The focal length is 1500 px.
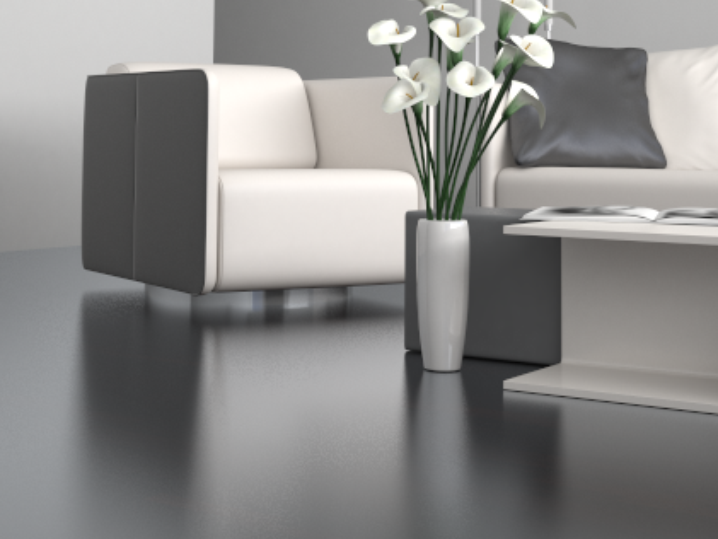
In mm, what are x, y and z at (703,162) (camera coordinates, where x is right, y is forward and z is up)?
(1151, 5093, 359)

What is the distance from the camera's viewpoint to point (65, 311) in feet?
13.5

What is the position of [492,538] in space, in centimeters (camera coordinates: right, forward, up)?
(16, 195, -32)

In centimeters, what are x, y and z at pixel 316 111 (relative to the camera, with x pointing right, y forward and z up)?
(-14, 489, 51)

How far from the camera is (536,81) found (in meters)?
5.05

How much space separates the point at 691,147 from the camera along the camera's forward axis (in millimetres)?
5125

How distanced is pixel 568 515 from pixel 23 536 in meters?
0.70

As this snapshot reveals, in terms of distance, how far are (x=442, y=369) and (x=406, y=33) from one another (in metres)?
0.71

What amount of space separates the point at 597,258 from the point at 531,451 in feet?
2.71

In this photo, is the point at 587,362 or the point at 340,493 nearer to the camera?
the point at 340,493

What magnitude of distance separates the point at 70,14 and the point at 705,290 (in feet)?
12.4

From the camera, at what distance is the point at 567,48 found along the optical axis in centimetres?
516

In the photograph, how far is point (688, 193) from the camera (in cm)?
467

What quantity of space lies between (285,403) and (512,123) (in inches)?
95.3

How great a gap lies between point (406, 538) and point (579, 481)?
410 millimetres

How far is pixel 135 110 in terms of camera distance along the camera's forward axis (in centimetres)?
440

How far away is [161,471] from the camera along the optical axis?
2.26 metres

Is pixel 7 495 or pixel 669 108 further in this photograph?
pixel 669 108

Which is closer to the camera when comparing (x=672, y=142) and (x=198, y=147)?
(x=198, y=147)

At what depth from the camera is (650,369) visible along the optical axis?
3155mm

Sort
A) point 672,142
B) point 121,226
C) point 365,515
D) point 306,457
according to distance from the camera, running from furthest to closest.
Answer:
1. point 672,142
2. point 121,226
3. point 306,457
4. point 365,515

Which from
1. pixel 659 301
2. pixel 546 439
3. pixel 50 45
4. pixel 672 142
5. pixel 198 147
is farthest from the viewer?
pixel 50 45

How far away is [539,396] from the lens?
2946mm
